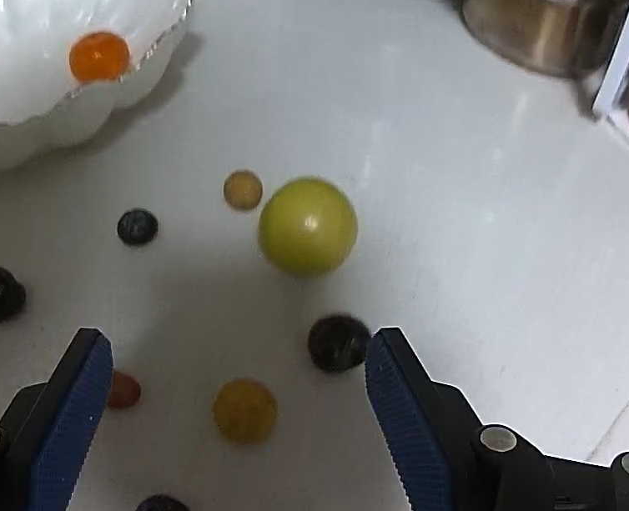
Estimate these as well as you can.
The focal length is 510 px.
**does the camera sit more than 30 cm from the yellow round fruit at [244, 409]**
No.

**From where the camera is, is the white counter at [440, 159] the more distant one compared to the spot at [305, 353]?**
Yes.

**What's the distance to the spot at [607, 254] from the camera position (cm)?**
Approx. 29.2 cm.

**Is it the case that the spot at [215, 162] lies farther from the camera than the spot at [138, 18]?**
No.

